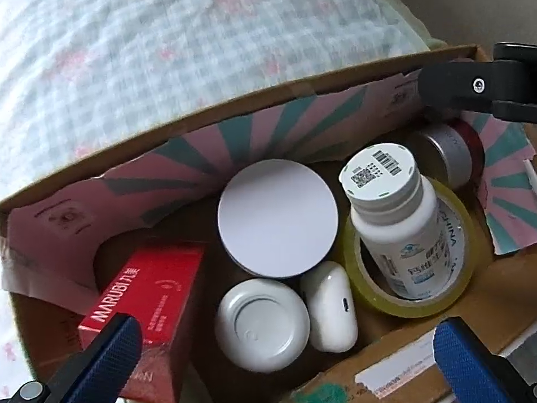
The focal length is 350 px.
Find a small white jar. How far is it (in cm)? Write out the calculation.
Position in the image: (262, 325)
Endpoints: (217, 314), (308, 337)
Apparent span = √((308 - 217)² + (337 - 314)²) = 94 px
Real span ≈ 5.3 cm
Distance from the camera = focal length × real span / apparent span = 350 × 5.3 / 94 = 19.7 cm
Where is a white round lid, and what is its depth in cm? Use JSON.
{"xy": [278, 218], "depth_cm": 19.4}
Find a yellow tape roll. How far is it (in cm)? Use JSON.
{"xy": [447, 292], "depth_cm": 20.6}
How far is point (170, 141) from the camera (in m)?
0.161
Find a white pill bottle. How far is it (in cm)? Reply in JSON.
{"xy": [393, 224], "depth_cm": 17.1}
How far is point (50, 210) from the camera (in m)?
0.157
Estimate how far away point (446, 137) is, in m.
0.223
